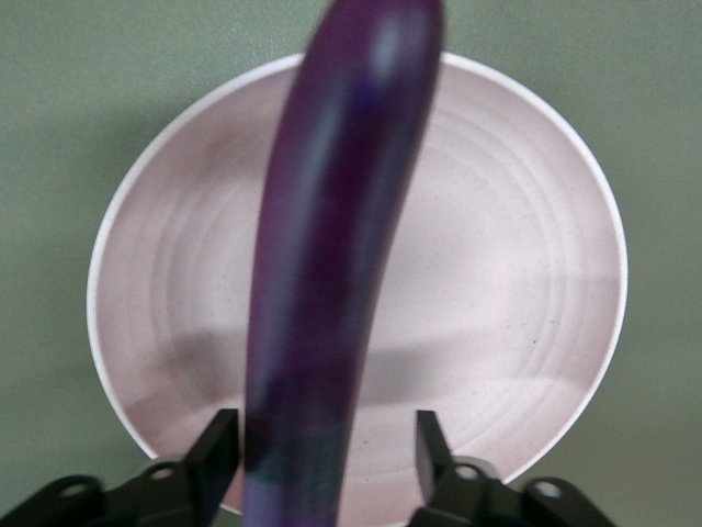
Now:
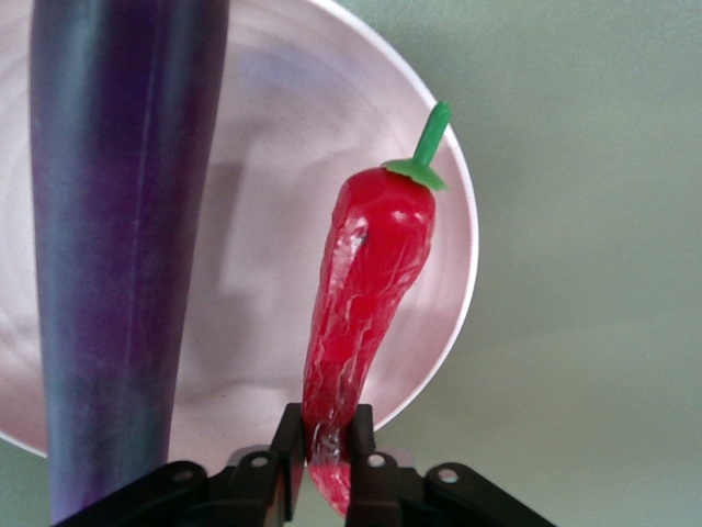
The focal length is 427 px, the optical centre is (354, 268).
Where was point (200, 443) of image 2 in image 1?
[349, 490]
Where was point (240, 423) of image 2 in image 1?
[386, 469]
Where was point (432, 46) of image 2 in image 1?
[568, 100]
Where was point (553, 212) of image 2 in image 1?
[686, 243]
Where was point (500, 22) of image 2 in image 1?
[631, 73]
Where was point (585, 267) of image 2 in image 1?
out of view
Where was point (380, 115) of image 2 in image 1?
[529, 167]
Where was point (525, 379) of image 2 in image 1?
[663, 415]
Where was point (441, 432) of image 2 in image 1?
[575, 474]
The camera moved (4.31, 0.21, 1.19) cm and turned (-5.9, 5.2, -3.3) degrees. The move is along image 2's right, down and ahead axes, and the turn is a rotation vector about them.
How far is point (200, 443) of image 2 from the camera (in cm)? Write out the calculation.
Match in image 1: (349, 490)
Lens distortion: small
Without the rotation = (349, 490) rotated by (5.9, -5.2, 3.3) degrees = (300, 436)
Shift in x = 300 - 200 = 100 px
Pixels from centre = 300 - 354 = -54 px
Depth = (focal length * move right - pixels from centre * move ahead) / shift = (427 * 4.31 - (-54) * 1.19) / 100 = (1840.37 - (-64.26)) / 100 = 1904.63 / 100 = 19.0 cm
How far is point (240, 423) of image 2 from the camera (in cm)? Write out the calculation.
Match in image 1: (386, 469)
Lens distortion: small
Without the rotation = (386, 469) rotated by (5.9, -5.2, 3.3) degrees = (337, 418)
Shift in x = 337 - 240 = 97 px
Pixels from centre = 337 - 354 = -17 px
Depth = (focal length * move right - pixels from centre * move ahead) / shift = (427 * 4.31 - (-17) * 1.19) / 97 = (1840.37 - (-20.23)) / 97 = 1860.6 / 97 = 19.2 cm
